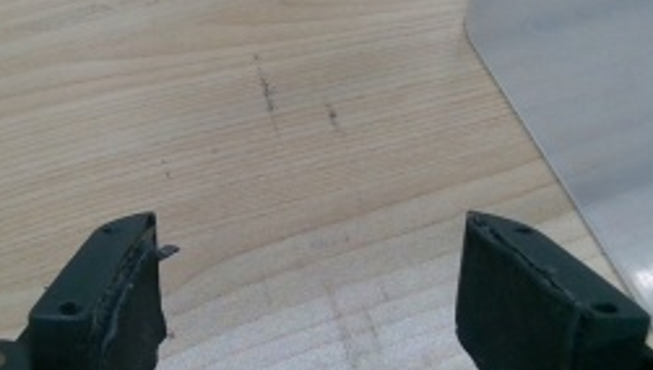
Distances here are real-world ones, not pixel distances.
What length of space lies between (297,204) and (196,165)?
40mm

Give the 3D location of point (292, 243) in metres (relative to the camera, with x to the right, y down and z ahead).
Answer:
(-0.012, 0.019, 0.185)

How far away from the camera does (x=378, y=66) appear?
0.224 m

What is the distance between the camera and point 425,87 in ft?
0.717

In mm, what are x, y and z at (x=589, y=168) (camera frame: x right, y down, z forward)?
(78, -5, 183)

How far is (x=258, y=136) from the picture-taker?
20.7 cm

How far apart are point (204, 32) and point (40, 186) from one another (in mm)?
91

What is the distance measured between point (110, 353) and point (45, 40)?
0.206 m

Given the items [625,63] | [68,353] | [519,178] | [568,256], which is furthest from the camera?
[519,178]

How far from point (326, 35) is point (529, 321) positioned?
17.1 cm

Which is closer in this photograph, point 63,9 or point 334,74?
point 334,74

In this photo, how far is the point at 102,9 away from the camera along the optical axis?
0.242 metres

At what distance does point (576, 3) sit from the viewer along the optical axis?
16.7 centimetres

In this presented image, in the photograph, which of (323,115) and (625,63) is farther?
(323,115)

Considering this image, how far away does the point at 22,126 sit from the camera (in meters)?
0.211

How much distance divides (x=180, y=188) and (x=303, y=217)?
4.5cm

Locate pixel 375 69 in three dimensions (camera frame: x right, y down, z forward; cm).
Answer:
(1.8, -4.4, 22.3)

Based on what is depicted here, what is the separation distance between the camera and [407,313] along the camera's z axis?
0.569ft

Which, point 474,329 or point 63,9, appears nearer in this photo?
point 474,329

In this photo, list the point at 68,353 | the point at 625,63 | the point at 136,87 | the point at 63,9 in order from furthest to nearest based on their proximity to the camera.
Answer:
the point at 63,9, the point at 136,87, the point at 625,63, the point at 68,353

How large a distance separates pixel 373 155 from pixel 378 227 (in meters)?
0.028

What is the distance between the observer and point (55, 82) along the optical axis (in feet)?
0.727

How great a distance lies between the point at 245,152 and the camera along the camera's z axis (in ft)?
0.669
